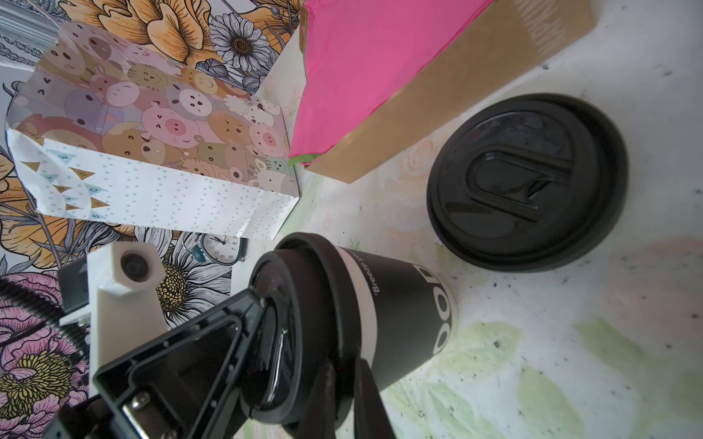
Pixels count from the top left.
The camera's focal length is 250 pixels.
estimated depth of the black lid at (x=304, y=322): 3.6 inches
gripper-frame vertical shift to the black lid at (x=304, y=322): up 0.7 inches
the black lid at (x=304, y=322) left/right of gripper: left
